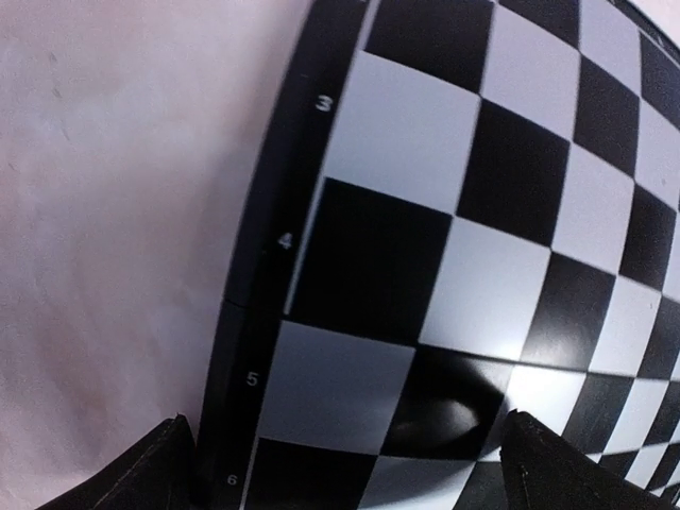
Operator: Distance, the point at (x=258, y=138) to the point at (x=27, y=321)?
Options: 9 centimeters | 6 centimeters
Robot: 9 centimeters
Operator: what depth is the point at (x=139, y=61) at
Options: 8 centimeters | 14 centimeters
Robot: 8 centimeters
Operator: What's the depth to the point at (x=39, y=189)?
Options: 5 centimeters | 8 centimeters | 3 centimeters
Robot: 8 centimeters
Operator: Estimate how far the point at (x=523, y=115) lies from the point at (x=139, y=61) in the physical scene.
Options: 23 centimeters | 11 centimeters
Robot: 11 centimeters
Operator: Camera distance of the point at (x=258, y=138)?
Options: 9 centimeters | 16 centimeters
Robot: 9 centimeters
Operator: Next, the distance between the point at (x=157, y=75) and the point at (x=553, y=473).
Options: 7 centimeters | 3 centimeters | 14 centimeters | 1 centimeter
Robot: 14 centimeters
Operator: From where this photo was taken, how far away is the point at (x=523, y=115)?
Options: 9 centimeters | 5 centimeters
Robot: 9 centimeters
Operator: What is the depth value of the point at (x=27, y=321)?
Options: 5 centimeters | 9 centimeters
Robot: 9 centimeters
